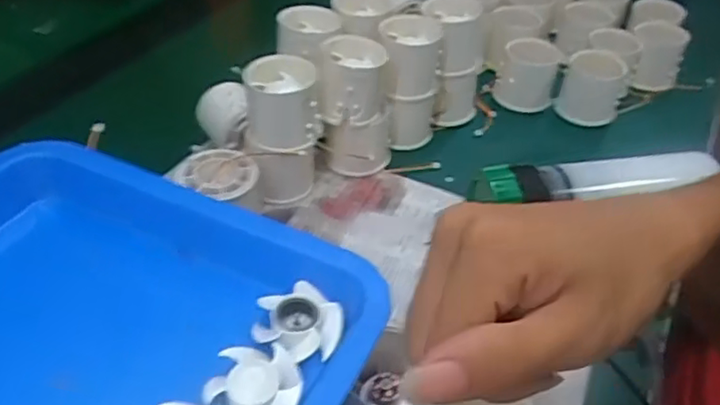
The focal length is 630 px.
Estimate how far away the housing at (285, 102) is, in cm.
46.5
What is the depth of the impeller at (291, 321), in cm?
32.5
